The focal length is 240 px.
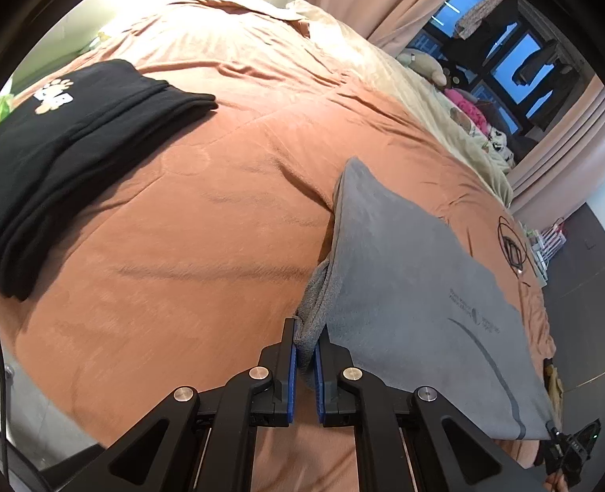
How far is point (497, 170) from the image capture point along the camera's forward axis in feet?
3.00

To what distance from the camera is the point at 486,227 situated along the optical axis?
22.57 inches

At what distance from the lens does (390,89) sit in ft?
2.46

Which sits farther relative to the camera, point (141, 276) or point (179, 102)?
point (179, 102)

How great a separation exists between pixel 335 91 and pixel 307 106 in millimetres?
210

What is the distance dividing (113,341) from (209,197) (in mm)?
149

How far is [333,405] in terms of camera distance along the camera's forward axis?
2.34 inches

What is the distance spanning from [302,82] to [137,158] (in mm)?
489

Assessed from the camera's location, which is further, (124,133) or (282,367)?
(124,133)

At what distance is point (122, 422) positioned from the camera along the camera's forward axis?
8.7 cm

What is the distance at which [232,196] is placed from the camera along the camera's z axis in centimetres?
22.4

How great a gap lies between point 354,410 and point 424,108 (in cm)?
114.1

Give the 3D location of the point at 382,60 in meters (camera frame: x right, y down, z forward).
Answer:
(0.341, -0.811, 0.787)

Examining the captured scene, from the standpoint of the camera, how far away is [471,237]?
18.71 inches

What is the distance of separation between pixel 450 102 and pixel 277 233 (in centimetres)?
164.4

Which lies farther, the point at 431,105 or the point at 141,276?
the point at 431,105

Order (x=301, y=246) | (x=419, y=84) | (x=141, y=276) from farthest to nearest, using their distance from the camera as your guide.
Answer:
(x=419, y=84) → (x=301, y=246) → (x=141, y=276)

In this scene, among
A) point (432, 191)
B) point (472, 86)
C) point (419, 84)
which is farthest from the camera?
point (472, 86)

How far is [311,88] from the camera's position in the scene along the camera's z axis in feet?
1.72

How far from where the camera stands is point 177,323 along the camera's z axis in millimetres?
142

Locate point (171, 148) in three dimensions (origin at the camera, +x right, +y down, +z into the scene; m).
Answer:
(-0.144, -0.110, 0.226)

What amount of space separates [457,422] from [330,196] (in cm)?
26.8

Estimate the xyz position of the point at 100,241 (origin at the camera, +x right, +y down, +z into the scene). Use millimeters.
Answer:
(-157, -7, 141)
